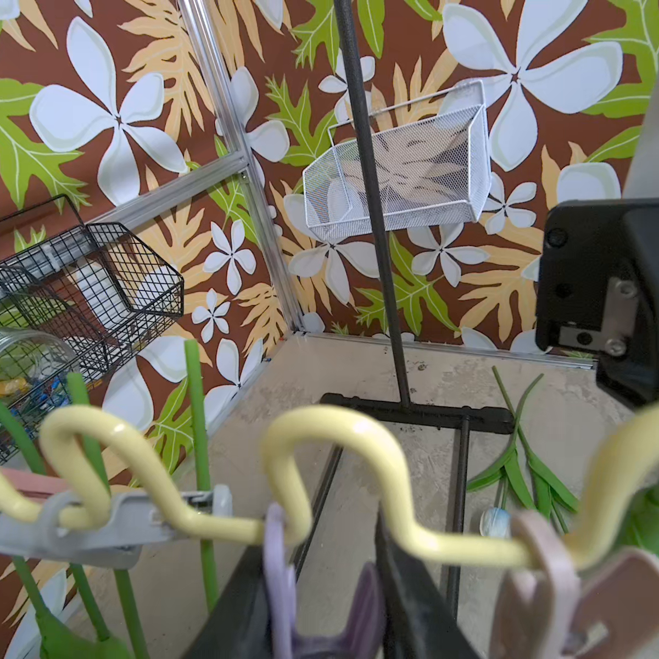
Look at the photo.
the lilac clothespin @ (x=281, y=571) left or right of hand = left
